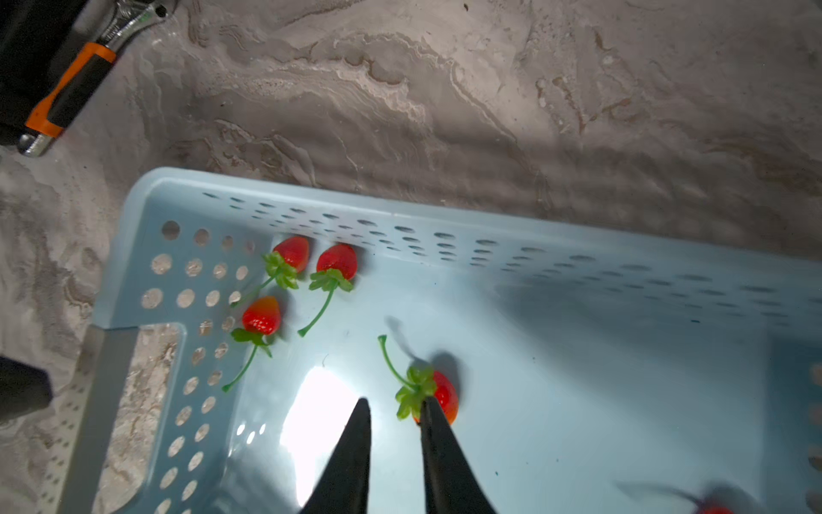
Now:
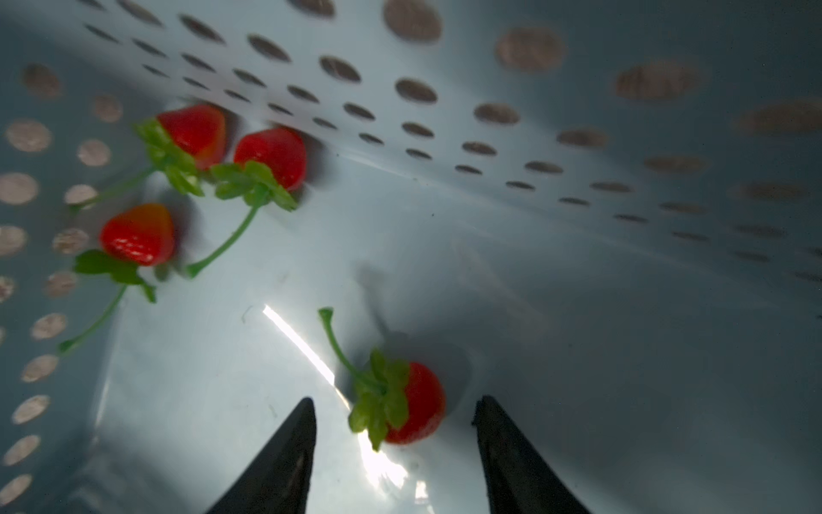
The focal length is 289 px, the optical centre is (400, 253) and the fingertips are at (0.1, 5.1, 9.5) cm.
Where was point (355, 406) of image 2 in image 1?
[402, 400]
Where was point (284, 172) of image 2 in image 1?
[347, 271]
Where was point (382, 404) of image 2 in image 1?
[418, 397]
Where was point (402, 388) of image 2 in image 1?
[430, 386]
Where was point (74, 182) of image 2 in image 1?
[233, 290]
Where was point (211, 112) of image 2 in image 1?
[301, 240]
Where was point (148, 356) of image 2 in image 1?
[262, 397]
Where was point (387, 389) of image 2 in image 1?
[421, 387]
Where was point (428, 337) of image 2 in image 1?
[438, 358]
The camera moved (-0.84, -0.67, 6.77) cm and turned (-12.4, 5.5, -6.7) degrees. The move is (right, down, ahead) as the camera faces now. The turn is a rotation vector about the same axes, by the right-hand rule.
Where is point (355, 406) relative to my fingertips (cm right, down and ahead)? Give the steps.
Match in image 1: (402, 400)
Lens distortion: small
Without the rotation = (402, 400) rotated by (12.4, -5.5, 6.7) degrees = (363, 327)
Parallax in y = 327 - 406 = -79 px
Pixels from centre = 327 - 253 = 74 px
Depth = (focal length * move down - pixels from centre * move ahead) / parallax = (289 * (-0.67) - 74 * 6.77) / (-79) = (-193.63 - 500.98) / (-79) = -694.61 / (-79) = 8.8 cm
Right of the camera: about -1.4 cm
Down from the camera: about 4.4 cm
From the fingertips = (right, down, depth) - fingertips = (-1.4, 4.4, 8.8) - (0.1, 5.1, 9.5) = (-1.5, -0.7, -0.7) cm
Between the fingers? yes
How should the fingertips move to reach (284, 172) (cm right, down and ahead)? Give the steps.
Match in image 1: (347, 271)
Lens distortion: small
Without the rotation = (347, 271) rotated by (12.4, -5.5, 6.7) degrees = (319, 200)
Parallax in x = 319 - 284 = 35 px
Pixels from centre = 319 - 400 = -81 px
Depth = (focal length * move right - pixels from centre * move ahead) / parallax = (289 * (-0.84) - (-81) * 6.77) / 35 = (-242.76 - (-548.37)) / 35 = 305.61 / 35 = 8.7 cm
Right of the camera = (x - centre x) * depth / focal length = (284 - 400) * 8.7 / 289 = -3.5 cm
Down from the camera = (y - centre y) * depth / focal length = (172 - 253) * 8.7 / 289 = -2.4 cm
From the fingertips = (right, down, depth) - fingertips = (-3.5, -2.4, 8.7) - (0.1, 5.1, 9.5) = (-3.6, -7.5, -0.8) cm
Between the fingers? no
